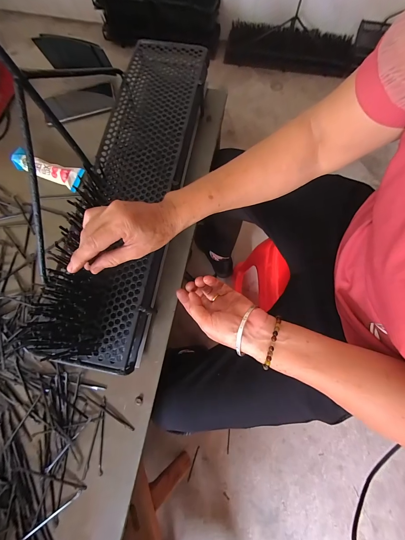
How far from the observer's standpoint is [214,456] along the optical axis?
0.85m

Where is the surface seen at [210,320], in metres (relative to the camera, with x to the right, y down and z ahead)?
(0.010, 0.063, 0.301)

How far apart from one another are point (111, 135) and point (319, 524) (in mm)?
1249

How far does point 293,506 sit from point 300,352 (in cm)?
87.6

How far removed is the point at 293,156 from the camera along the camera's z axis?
11.74 inches

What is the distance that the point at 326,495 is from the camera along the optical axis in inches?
31.77

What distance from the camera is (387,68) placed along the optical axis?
0.20 m

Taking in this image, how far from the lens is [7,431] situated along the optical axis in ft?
1.27

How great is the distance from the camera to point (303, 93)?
128.6 cm

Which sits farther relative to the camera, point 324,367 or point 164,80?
point 164,80

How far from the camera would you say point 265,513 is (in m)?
0.80

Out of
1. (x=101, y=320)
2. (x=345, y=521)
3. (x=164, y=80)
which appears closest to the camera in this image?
(x=101, y=320)

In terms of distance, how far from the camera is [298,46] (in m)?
1.24

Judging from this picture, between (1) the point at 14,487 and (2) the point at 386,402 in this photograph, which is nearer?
(2) the point at 386,402

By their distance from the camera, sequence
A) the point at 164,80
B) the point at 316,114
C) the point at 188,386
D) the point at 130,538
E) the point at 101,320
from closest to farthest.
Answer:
1. the point at 316,114
2. the point at 101,320
3. the point at 188,386
4. the point at 164,80
5. the point at 130,538

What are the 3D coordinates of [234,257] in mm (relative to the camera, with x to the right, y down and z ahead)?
(137, -52, 1028)

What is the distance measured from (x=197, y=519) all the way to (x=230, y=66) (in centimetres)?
202.1

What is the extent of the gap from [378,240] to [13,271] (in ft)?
1.91

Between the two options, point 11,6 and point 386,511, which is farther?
point 11,6

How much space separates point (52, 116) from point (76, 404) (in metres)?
0.43

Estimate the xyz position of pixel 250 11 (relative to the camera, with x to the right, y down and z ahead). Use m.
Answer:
(0.244, -1.327, 1.236)

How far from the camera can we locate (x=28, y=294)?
43.6cm

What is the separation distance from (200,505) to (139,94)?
3.836 feet
